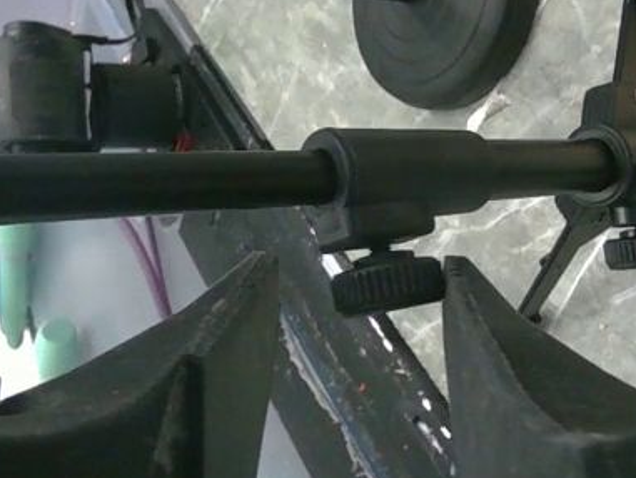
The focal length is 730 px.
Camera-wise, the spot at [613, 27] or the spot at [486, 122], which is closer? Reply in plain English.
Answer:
Of the spot at [613, 27] and the spot at [486, 122], the camera is closer to the spot at [613, 27].
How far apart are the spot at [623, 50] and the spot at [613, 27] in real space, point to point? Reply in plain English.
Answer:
Going straight from the spot at [623, 50] to the spot at [613, 27] covers 0.060 metres.
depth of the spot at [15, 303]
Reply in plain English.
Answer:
The distance from the camera to the spot at [15, 303] is 1.007 metres.
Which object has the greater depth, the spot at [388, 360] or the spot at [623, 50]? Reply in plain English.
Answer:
Of the spot at [388, 360] and the spot at [623, 50], the camera is farther from the spot at [388, 360].
